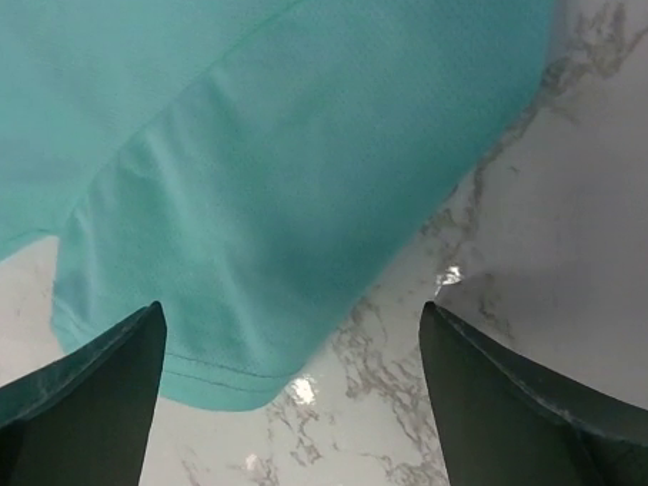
- At what distance from the camera does pixel (470, 274) appear? Roughly is fine.
- 0.14 m
- Estimate the distance that separates pixel (470, 274) and pixel (62, 432). Roughly is fine.
- 0.10 m
- does pixel (366, 295) sit further than 0.4 m away from the lens
Answer yes or no.
- No
- Can you tell if pixel (229, 89) is closer to the camera than pixel (515, 210)? Answer yes or no.
- No
- Pixel (62, 432) or pixel (601, 32), farther from camera?
- Pixel (601, 32)
- Distance of pixel (607, 223) from the lens? Roughly is fine.
- 0.13 m
